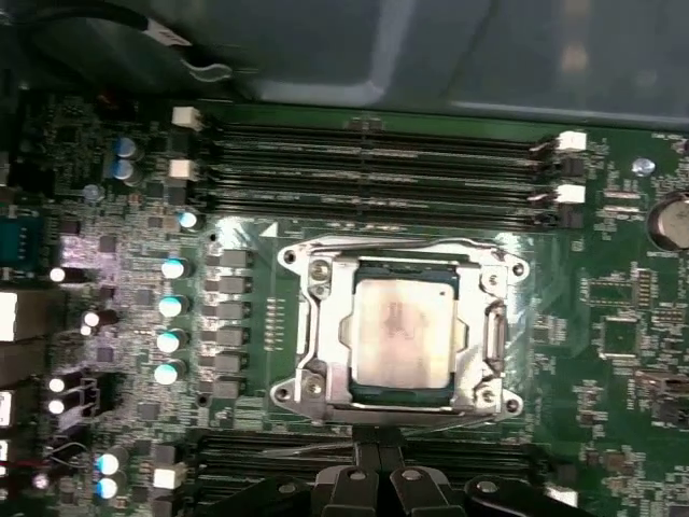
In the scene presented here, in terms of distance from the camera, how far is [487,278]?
0.557 ft

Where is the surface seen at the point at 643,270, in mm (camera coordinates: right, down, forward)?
(127, 3, 178)

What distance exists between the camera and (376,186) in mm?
174

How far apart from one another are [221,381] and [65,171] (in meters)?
0.108

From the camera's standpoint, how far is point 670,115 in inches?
6.72

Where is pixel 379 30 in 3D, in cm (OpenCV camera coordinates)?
(1.1, -7.1, 12.8)

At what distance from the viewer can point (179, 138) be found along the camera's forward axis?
158 mm

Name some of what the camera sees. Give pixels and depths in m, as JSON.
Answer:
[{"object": "thin silver cpu cover", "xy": [477, 351], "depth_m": 0.168}, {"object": "small square pale silvery-tan cpu", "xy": [402, 327], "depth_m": 0.167}]

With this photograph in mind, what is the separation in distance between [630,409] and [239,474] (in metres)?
0.163

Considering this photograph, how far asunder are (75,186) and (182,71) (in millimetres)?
66

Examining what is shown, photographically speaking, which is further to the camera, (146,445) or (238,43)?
(146,445)

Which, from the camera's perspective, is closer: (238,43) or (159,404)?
(238,43)

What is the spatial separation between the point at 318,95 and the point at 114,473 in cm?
17.0

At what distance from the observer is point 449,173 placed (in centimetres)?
17.5

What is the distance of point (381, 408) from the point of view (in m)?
0.167

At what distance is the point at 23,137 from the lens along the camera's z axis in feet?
0.555

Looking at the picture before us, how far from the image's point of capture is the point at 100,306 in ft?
0.566
